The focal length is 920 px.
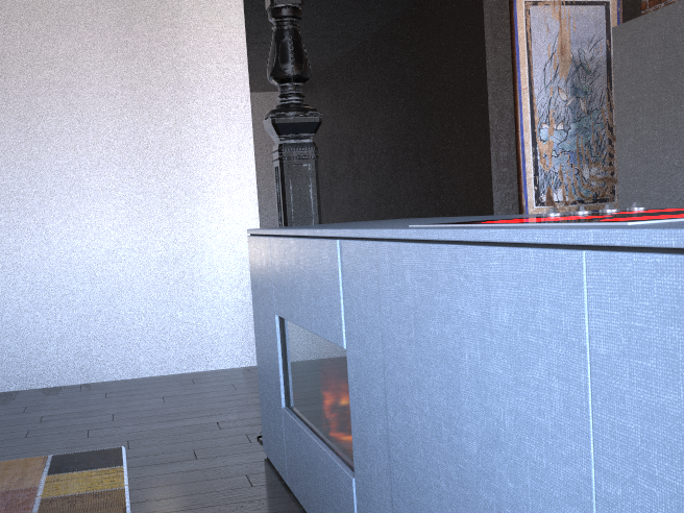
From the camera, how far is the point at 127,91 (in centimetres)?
533

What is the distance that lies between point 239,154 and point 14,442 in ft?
7.36

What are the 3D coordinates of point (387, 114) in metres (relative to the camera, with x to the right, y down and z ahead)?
(0.39, -1.21, 7.93)

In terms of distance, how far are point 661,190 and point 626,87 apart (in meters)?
0.65

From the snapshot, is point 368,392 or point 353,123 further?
point 353,123

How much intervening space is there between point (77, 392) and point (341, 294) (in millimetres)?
3356

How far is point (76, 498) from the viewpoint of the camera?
9.79ft

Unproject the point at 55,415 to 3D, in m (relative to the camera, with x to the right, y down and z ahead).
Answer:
(-1.37, 0.76, 4.43)

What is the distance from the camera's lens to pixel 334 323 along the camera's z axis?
215 centimetres

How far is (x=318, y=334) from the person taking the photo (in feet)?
7.61

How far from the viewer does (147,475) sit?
3237mm

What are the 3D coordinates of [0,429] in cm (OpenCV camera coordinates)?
(-156, 79, 420)

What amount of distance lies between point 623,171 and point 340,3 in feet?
9.00

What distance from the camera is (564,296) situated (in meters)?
1.04

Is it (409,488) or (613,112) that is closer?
(409,488)

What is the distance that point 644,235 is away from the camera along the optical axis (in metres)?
0.87

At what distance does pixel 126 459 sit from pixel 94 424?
728 mm

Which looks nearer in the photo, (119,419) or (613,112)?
(119,419)

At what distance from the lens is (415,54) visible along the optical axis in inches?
281

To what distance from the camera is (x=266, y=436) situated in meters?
3.31

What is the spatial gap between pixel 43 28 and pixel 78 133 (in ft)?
1.96

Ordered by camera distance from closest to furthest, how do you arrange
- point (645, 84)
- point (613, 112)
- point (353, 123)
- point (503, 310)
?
point (503, 310) < point (645, 84) < point (613, 112) < point (353, 123)

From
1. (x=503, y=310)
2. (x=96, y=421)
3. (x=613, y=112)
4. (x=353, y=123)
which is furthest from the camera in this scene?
(x=353, y=123)
